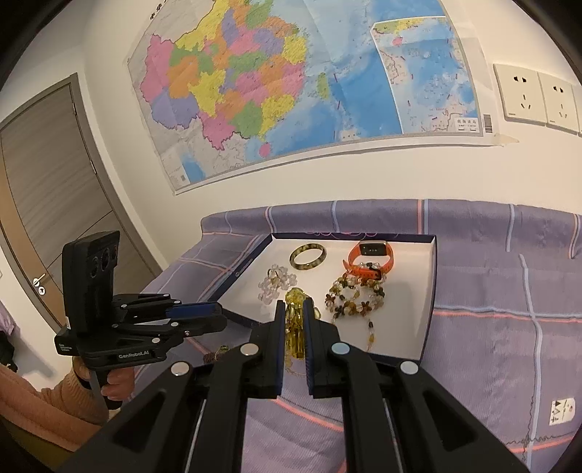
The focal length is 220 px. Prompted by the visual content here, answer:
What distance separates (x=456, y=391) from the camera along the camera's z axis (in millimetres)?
131

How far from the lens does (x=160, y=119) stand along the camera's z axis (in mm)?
539

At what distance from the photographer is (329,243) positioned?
374 mm

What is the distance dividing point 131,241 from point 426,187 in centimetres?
154.9

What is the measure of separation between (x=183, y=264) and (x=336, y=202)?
0.402m

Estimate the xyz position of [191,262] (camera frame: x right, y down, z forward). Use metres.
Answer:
(-0.251, 0.028, 0.517)

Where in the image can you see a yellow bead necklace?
(295,320)

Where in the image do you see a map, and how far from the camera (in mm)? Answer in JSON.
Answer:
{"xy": [291, 84], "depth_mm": 310}

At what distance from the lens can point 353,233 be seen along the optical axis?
13.40 inches

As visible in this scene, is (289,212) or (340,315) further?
(289,212)

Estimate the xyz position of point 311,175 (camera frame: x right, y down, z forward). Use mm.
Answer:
(40, -151, 422)

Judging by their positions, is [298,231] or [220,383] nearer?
[220,383]

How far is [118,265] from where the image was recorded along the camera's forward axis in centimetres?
112.4

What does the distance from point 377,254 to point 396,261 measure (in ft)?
0.108

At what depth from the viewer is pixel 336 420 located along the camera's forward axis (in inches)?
6.34

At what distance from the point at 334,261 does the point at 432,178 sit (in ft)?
0.712

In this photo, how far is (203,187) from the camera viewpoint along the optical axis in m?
0.636

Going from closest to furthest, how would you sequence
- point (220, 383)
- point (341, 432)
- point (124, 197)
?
point (220, 383), point (341, 432), point (124, 197)

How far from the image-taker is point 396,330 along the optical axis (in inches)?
8.44
